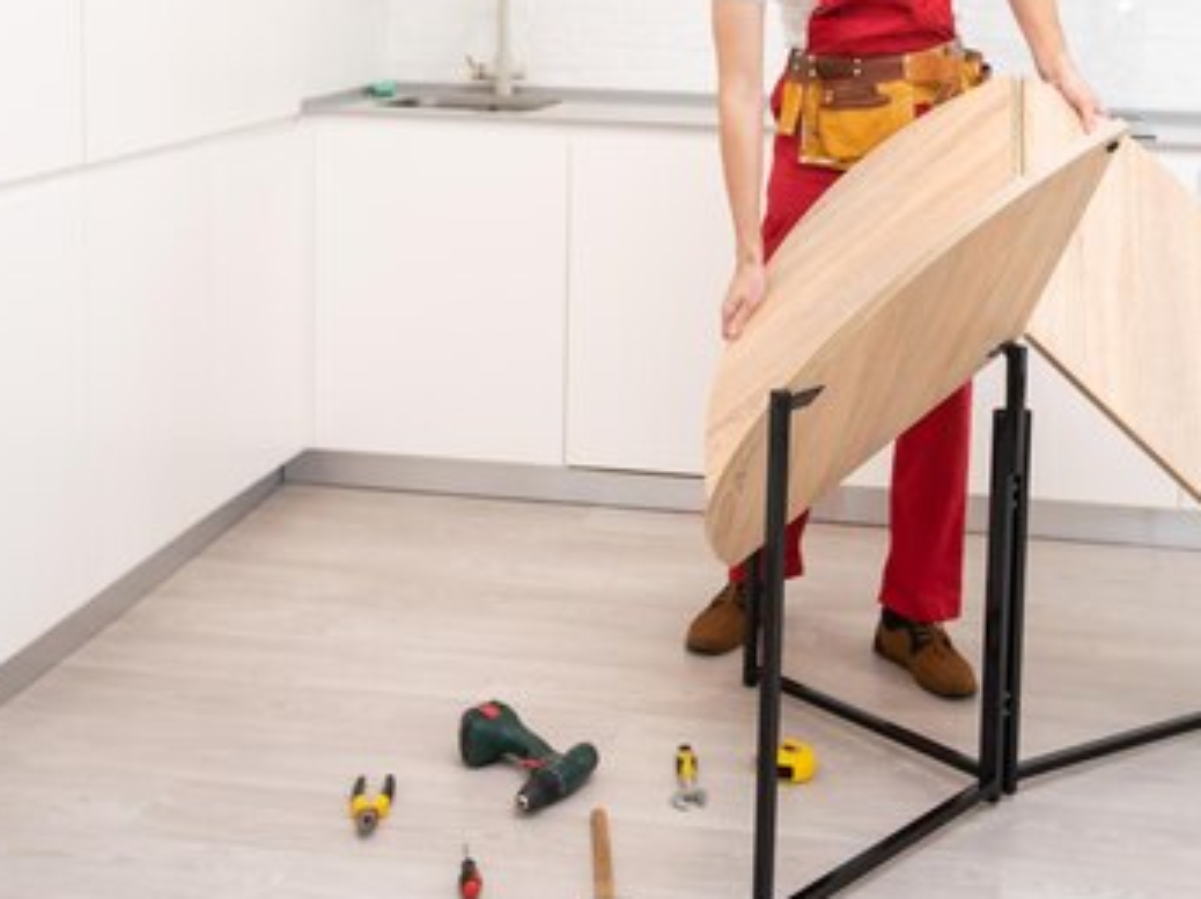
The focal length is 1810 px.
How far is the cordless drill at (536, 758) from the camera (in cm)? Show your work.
Endpoints: (459, 720), (589, 781)
Actual size ≈ 22.4 cm
Apparent size = √((589 - 459)² + (781 - 720)²) = 144 px
Distance = focal length · actual size / apparent size = 1810 · 22.4 / 144 = 281.6 cm
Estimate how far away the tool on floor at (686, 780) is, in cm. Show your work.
Endpoints: (688, 743), (688, 811)
Actual size ≈ 10.3 cm
Apparent size = 811 - 743 = 68 px
Distance = focal length · actual size / apparent size = 1810 · 10.3 / 68 = 274.2 cm
